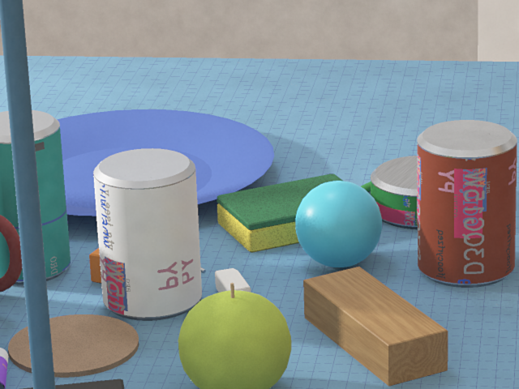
The direct distance between the can located at (466, 203) and the ball located at (338, 224) works out to 0.10 meters.
Of the two, the point at (109, 138) and the ball located at (338, 224), the one nearest the camera is the ball located at (338, 224).
Comparing the point at (325, 148) with the can located at (466, 203), the nearer to the camera is the can located at (466, 203).
